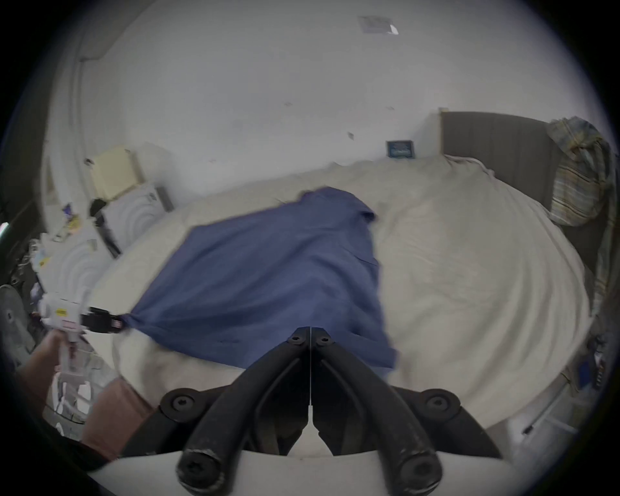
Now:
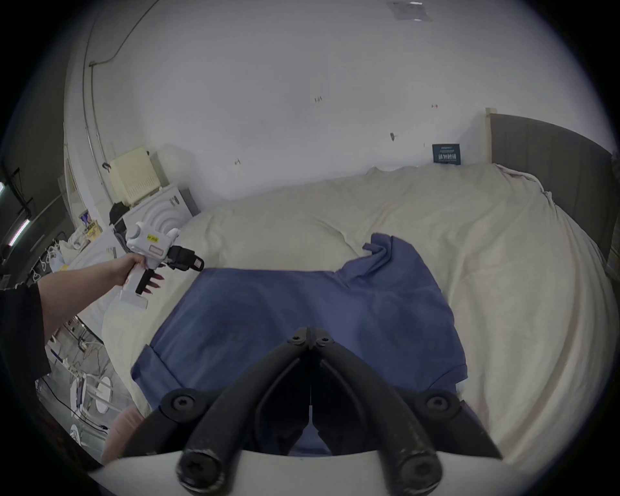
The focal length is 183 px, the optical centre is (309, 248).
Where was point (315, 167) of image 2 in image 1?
[283, 164]
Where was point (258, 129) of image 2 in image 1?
[232, 130]
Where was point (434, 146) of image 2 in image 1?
[388, 143]
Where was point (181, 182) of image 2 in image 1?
[157, 180]
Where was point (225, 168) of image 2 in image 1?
[200, 166]
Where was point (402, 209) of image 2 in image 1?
[351, 189]
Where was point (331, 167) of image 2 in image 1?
[296, 164]
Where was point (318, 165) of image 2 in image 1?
[285, 162]
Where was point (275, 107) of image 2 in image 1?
[249, 110]
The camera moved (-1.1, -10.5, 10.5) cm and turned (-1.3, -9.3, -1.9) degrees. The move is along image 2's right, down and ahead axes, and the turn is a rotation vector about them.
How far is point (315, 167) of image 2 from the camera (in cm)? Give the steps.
Same point in image 1: (283, 164)
Lens distortion: too large to triangulate
Estimated depth ≈ 101.7 cm
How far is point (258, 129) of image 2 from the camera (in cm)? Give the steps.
Same point in image 1: (232, 130)
Lens distortion: too large to triangulate
Estimated depth ≈ 94.7 cm
